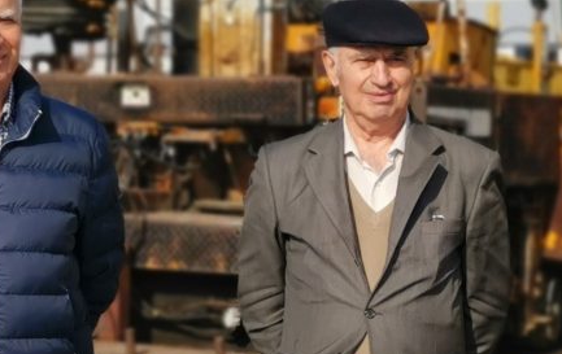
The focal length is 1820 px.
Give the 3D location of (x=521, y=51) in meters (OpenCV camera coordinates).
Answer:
(2.14, -1.13, 16.22)

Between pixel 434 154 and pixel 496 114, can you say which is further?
pixel 496 114

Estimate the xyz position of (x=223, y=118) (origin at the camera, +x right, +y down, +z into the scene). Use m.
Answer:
(-0.27, -0.28, 8.69)

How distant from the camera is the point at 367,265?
3.58 metres

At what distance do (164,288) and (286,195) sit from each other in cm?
511

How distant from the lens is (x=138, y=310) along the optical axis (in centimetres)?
872

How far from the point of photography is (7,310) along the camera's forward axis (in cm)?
368

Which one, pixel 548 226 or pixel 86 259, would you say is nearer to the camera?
pixel 86 259

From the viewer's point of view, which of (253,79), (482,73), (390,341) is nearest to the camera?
(390,341)

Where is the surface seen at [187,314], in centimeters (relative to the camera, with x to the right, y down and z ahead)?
(-44, 65, 866)

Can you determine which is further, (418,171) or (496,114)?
(496,114)

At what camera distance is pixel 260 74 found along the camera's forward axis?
8952 mm

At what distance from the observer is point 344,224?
357 centimetres

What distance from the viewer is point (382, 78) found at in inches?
141

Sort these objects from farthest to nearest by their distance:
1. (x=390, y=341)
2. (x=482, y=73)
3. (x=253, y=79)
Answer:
(x=482, y=73) → (x=253, y=79) → (x=390, y=341)

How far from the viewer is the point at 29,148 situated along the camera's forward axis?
12.5 feet

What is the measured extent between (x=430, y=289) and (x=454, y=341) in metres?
0.13

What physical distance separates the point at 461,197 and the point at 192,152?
18.0 feet

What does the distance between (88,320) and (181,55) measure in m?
5.80

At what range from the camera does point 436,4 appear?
10.1 metres

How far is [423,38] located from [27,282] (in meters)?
0.94

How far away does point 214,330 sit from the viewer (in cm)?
863

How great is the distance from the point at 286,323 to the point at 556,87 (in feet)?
34.3
